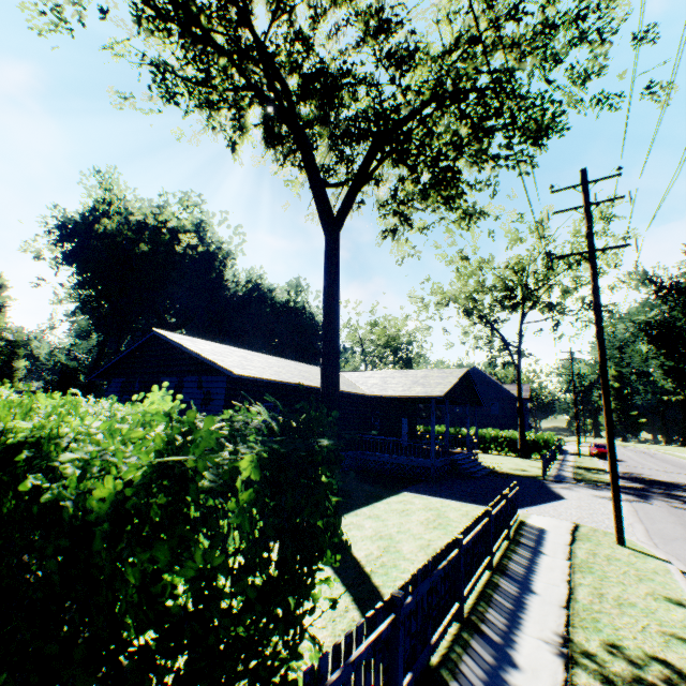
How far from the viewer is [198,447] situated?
239cm

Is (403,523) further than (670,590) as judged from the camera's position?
Yes

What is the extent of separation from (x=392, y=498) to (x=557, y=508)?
6.51m

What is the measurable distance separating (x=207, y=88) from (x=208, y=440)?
20070 millimetres

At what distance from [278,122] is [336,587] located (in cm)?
1684

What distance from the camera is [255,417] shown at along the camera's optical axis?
403cm

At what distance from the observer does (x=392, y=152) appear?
37.7ft

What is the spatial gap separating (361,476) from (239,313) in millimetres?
39705

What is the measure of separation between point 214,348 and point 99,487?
15.2 meters

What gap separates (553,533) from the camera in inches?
404

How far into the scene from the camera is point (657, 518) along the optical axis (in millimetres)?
13023

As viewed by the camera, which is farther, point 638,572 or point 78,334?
point 78,334

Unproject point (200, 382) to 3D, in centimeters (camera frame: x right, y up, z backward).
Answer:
(-598, -165, -1445)

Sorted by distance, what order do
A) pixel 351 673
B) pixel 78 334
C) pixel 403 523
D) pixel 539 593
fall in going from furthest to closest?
pixel 78 334 > pixel 403 523 > pixel 539 593 > pixel 351 673

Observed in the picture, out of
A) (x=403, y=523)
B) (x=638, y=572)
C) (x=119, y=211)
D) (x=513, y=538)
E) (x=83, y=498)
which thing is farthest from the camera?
(x=119, y=211)

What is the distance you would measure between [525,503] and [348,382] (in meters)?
12.4

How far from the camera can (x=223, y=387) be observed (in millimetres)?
13586

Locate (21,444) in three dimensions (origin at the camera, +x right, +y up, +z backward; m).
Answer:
(-3.45, -1.09, -3.69)

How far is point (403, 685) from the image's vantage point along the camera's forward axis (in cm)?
386

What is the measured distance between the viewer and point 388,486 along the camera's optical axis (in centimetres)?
1641

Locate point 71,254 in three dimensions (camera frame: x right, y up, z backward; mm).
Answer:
(-32158, 10466, -40594)

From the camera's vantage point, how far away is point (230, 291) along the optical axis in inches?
2039

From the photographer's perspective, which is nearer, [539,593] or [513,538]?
[539,593]
